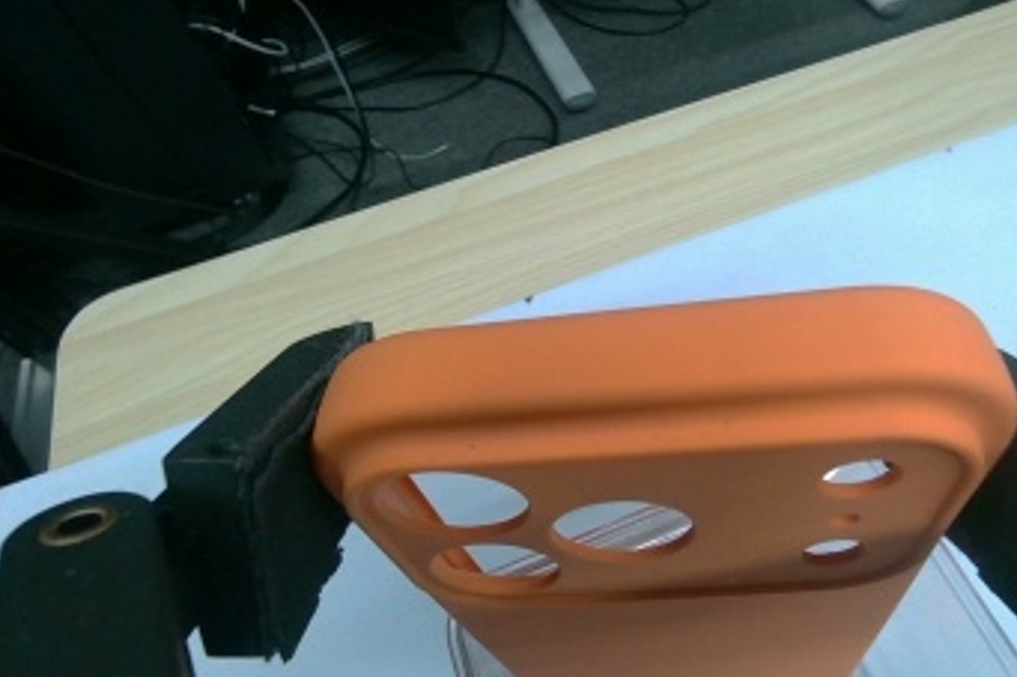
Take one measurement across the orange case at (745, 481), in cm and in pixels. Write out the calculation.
Physical size: about 7.1 cm
Opposite edges: (326, 481), (979, 481)
Size in the image = 979 - 326 = 653 px
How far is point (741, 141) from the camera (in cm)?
33.0
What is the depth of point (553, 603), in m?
0.093
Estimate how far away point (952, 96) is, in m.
0.336
